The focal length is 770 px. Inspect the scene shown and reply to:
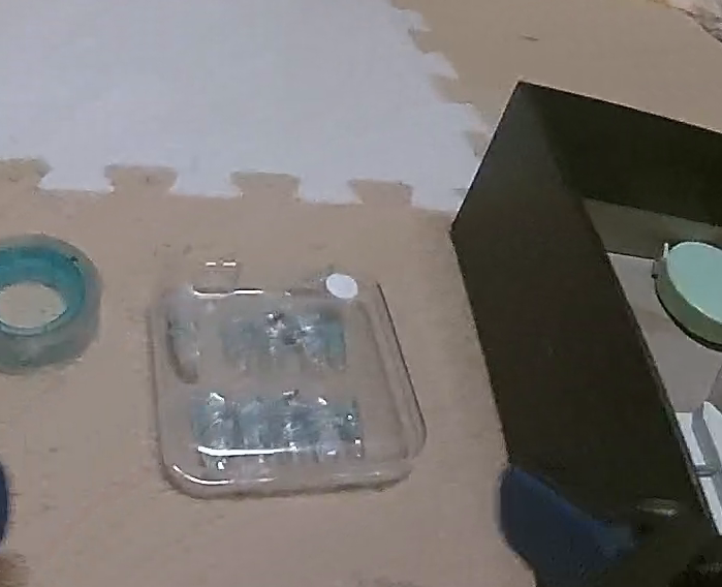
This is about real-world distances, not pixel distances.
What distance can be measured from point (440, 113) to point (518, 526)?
10.10 inches

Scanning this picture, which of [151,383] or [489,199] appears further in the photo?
[489,199]

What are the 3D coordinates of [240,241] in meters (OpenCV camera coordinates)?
(-0.041, -0.018, 0.259)

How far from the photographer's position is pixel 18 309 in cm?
21.2

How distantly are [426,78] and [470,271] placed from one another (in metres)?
0.142

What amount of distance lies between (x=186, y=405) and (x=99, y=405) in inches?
0.95

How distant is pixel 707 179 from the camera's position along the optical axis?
291mm

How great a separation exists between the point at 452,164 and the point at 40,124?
6.71 inches

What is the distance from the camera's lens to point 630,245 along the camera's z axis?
0.309m

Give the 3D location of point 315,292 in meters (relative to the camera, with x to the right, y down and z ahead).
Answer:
(-0.015, 0.000, 0.253)

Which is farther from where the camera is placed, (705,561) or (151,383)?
(151,383)

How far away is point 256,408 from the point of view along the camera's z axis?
21.6 cm

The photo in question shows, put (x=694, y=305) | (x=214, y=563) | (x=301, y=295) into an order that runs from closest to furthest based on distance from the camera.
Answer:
(x=214, y=563) < (x=301, y=295) < (x=694, y=305)

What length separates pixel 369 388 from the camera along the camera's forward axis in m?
0.233

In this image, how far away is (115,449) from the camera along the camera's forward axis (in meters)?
0.193

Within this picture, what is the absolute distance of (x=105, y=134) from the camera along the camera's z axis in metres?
0.277

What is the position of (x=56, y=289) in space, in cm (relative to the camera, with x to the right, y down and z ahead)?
(-9.1, -0.1, 21.9)

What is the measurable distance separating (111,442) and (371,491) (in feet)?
0.237

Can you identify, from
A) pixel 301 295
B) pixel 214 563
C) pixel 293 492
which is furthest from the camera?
pixel 301 295

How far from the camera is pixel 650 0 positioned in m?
0.584

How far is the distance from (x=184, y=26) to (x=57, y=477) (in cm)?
24.1

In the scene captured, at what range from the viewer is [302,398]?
223mm

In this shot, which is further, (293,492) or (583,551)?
(293,492)
